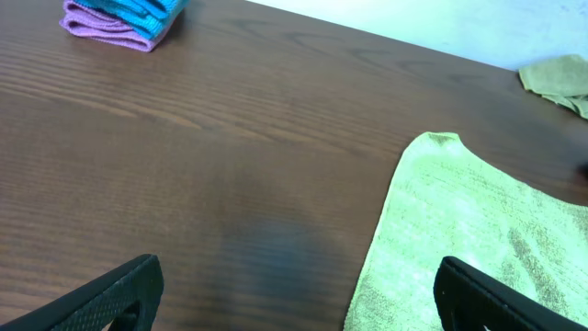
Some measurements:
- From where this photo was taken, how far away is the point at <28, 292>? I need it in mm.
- 180 mm
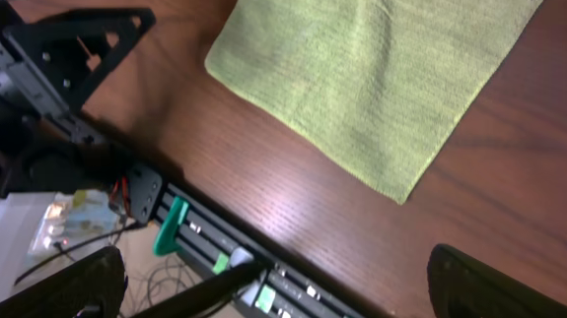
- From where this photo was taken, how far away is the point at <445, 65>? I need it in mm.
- 298 mm
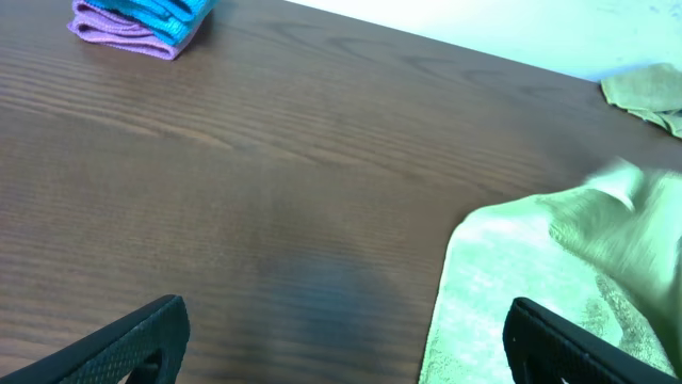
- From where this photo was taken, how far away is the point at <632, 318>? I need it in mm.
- 272 mm
